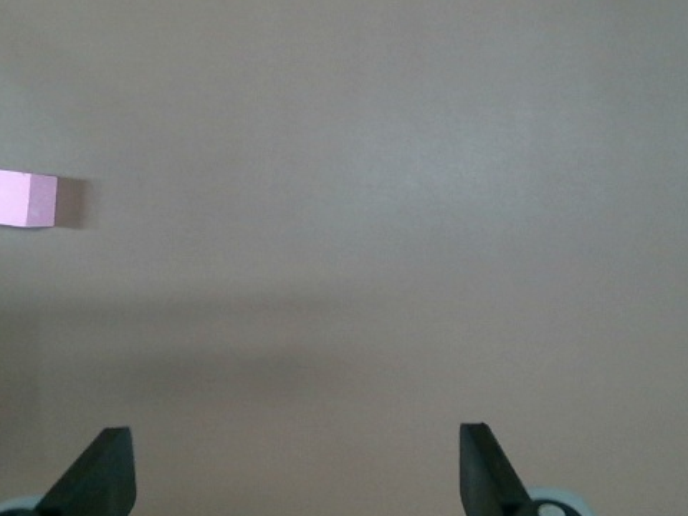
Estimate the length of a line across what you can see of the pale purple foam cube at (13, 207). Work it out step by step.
True size ≈ 6.0 cm
Opposite edges: (11, 226), (17, 172)
Size in the image = √((17 − 11)² + (226 − 172)²) = 54 px
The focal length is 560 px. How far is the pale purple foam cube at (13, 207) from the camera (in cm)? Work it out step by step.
Distance from the camera = focal length × true size / size in the image = 560 × 6.0 / 54 = 62.2 cm
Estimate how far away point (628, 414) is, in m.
0.642
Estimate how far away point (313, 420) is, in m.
0.658
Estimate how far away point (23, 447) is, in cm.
67.3
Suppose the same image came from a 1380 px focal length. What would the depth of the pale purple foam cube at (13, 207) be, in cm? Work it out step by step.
Distance from the camera = focal length × true size / size in the image = 1380 × 6.0 / 54 = 153.3 cm
